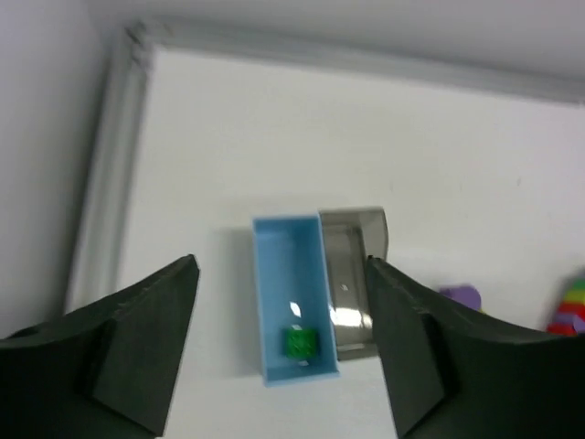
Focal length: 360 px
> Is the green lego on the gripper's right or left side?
right
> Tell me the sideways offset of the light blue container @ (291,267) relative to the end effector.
right: 2 millimetres
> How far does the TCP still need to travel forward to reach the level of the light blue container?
160 millimetres
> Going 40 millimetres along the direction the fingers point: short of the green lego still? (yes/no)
yes
